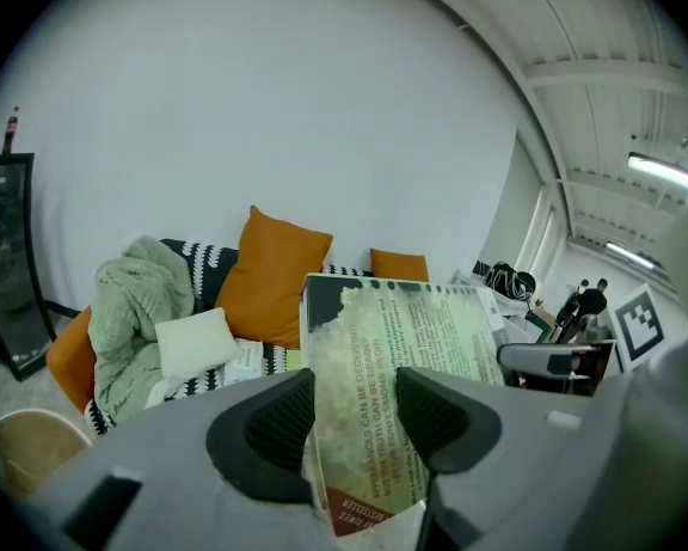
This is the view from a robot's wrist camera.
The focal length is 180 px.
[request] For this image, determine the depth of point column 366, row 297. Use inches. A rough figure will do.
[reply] approximately 5 in
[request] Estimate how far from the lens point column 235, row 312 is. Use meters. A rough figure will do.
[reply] approximately 0.60 m
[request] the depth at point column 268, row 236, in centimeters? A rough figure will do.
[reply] approximately 67 cm
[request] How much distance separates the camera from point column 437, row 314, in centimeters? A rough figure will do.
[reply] approximately 14 cm
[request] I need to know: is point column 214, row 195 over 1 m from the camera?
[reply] no
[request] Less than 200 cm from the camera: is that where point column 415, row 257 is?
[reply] yes
